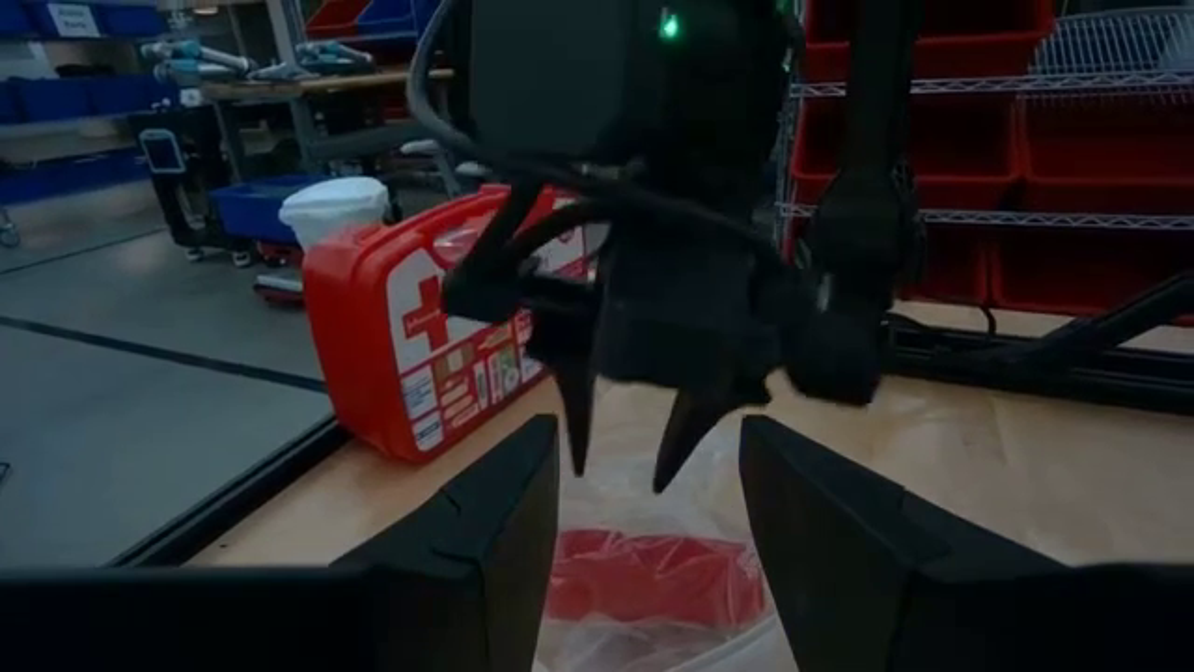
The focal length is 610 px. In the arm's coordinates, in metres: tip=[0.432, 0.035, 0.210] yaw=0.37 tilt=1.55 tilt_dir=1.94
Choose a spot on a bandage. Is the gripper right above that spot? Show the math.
Bandage: pixel (644, 570)
Spot straight below the gripper: below the image
Offset right in the image: about 0.008 m
Offset up in the image: about 0.145 m
Image right, in the arm's axes = (cos(yaw), sin(yaw)) = (cos(0.37), sin(0.37)) = (0.932, 0.362)
Image up, in the arm's axes = (-sin(yaw), cos(yaw)) = (-0.362, 0.932)
Move = offset right * image right + offset up * image up = 0.008 * (0.932, 0.362) + 0.145 * (-0.362, 0.932) = (-0.045, 0.138) m
Goal = tip + move = (0.432, 0.035) + (-0.045, 0.138) = (0.387, 0.173) m
Distance to move = sqrt((-0.045)^2 + 0.138^2) = 0.145 m
Lined up (within 0.02 m)? 0.145 >= 0.02, so no
